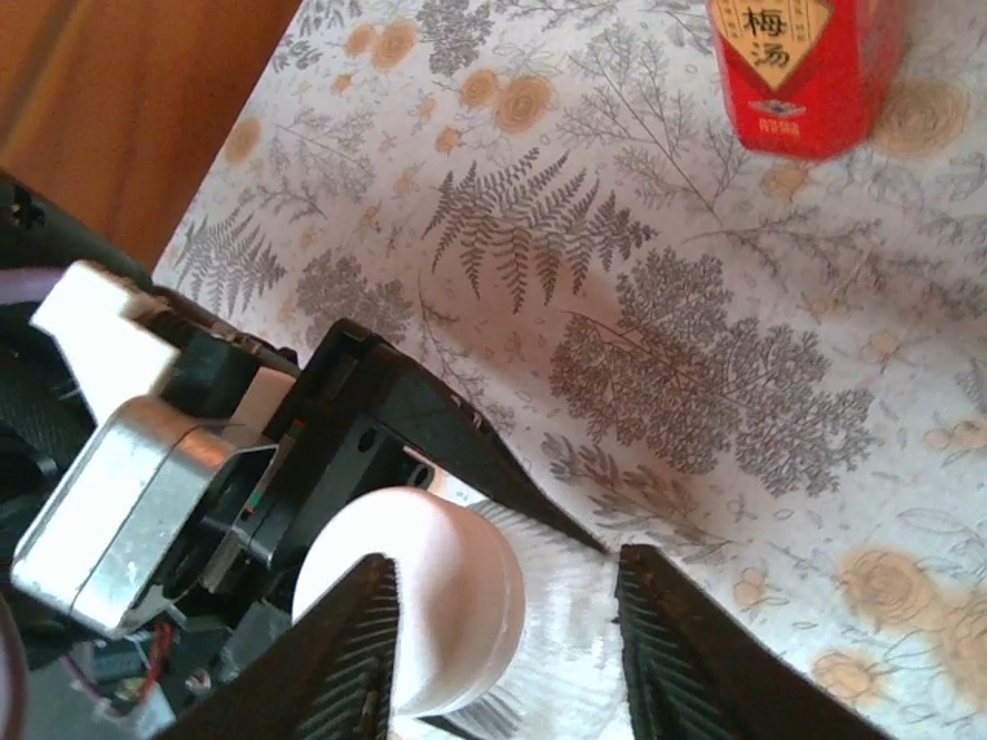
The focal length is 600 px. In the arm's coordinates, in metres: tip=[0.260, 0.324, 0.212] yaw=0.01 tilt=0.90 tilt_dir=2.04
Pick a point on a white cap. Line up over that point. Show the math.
White cap: at (460, 585)
Going straight down, the gripper lands at: (733, 565)
Offset right in the image ≈ -0.010 m
Offset up in the image ≈ -0.001 m
Image right, in the arm's axes = (cos(yaw), sin(yaw)) = (cos(0.01), sin(0.01)) = (1.000, 0.010)
Image up, in the arm's axes = (-sin(yaw), cos(yaw)) = (-0.010, 1.000)
Move = offset right × image right + offset up × image up = -0.010 × (1.000, 0.010) + (-0.001) × (-0.010, 1.000) = (-0.010, -0.001) m
Goal = tip + move = (0.260, 0.324) + (-0.010, -0.001) = (0.250, 0.323) m
Distance to move = √((-0.010)² + (-0.001)²) = 0.010 m
Lined up to begin with (within 0.02 m)? 0.010 < 0.02, so yes
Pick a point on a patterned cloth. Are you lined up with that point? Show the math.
Patterned cloth: at (720, 343)
Going straight down, the gripper lands at: (733, 565)
Offset right in the image ≈ 0.007 m, ignoring height (the point only appears left of the landing spot because of the viewpoint)
Offset up in the image ≈ 0.102 m
Image right, in the arm's axes = (cos(yaw), sin(yaw)) = (cos(0.01), sin(0.01)) = (1.000, 0.010)
Image up, in the arm's axes = (-sin(yaw), cos(yaw)) = (-0.010, 1.000)
Move = offset right × image right + offset up × image up = 0.007 × (1.000, 0.010) + 0.102 × (-0.010, 1.000) = (0.006, 0.102) m
Goal = tip + move = (0.260, 0.324) + (0.006, 0.102) = (0.266, 0.426) m
Distance to move = √(0.006² + 0.102²) = 0.102 m
Lined up (within 0.02 m)? 0.102 ≥ 0.02, so no
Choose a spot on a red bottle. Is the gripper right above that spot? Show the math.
Red bottle: at (807, 65)
Going straight down, the gripper lands at: (733, 565)
Offset right in the image ≈ 0.063 m
Offset up in the image ≈ 0.178 m
Image right, in the arm's axes = (cos(yaw), sin(yaw)) = (cos(0.01), sin(0.01)) = (1.000, 0.010)
Image up, in the arm's axes = (-sin(yaw), cos(yaw)) = (-0.010, 1.000)
Move = offset right × image right + offset up × image up = 0.063 × (1.000, 0.010) + 0.178 × (-0.010, 1.000) = (0.061, 0.179) m
Goal = tip + move = (0.260, 0.324) + (0.061, 0.179) = (0.321, 0.503) m
Distance to move = √(0.061² + 0.179²) = 0.189 m
Lined up (within 0.02 m)? 0.189 ≥ 0.02, so no
